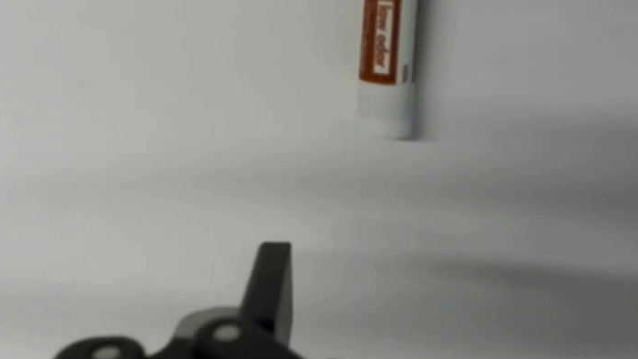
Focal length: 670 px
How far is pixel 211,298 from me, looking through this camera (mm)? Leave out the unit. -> 252
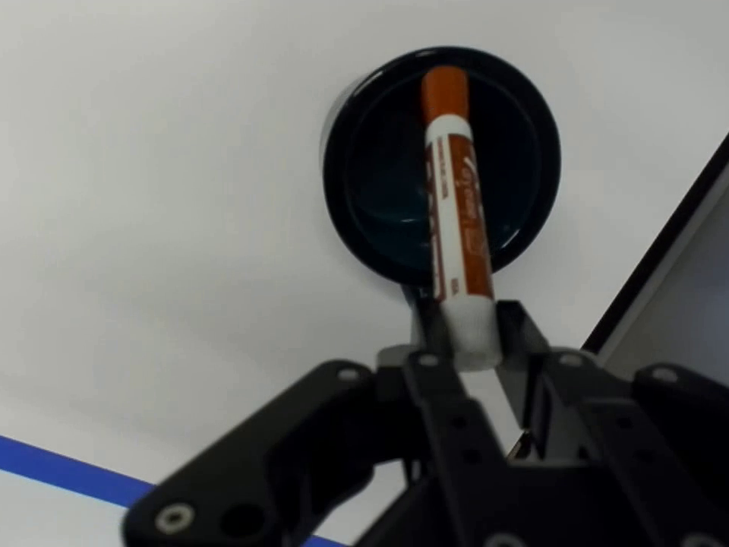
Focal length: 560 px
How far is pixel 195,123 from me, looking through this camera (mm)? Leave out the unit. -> 298
